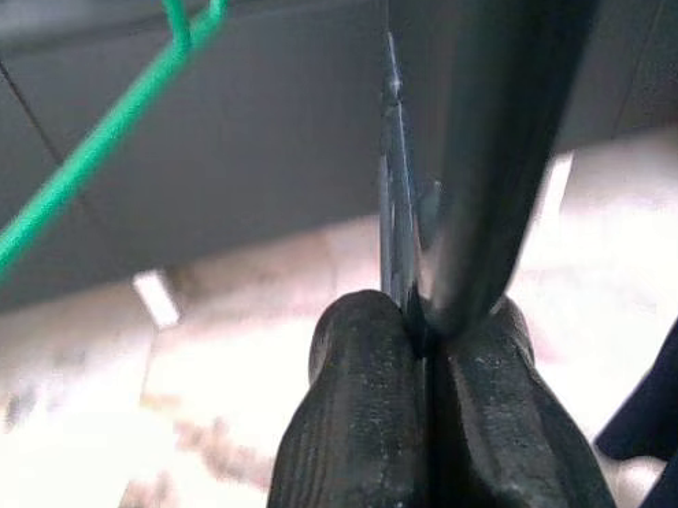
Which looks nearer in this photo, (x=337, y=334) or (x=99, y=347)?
(x=337, y=334)

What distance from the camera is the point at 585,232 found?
0.995 metres

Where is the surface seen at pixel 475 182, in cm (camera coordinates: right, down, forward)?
(1.5, -0.8, 6.2)

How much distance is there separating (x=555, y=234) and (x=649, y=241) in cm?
17.1

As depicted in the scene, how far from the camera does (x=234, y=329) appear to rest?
926mm

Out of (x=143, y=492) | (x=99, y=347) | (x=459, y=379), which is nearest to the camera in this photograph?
(x=459, y=379)

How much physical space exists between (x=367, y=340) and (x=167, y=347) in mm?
903

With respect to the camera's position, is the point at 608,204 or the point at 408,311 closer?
the point at 408,311

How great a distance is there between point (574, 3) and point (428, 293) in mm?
37

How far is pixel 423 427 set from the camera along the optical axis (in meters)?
0.063

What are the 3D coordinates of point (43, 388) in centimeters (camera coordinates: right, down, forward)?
(-46.2, 21.1, 88.5)

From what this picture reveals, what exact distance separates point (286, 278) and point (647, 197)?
71.4 cm

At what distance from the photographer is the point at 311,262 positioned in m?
1.012

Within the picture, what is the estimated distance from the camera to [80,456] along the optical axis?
0.806m

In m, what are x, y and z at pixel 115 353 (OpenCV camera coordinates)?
(-0.361, 0.163, 0.916)

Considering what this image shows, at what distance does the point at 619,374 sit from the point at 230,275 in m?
0.664

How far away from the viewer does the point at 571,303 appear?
89.0 centimetres

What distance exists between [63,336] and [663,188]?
114.4 cm

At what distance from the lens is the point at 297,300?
956 millimetres

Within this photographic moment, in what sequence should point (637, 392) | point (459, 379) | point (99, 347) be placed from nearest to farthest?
point (459, 379), point (637, 392), point (99, 347)

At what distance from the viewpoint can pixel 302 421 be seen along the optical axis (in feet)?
0.208

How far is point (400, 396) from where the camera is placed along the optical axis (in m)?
0.062

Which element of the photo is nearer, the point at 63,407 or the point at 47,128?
the point at 47,128
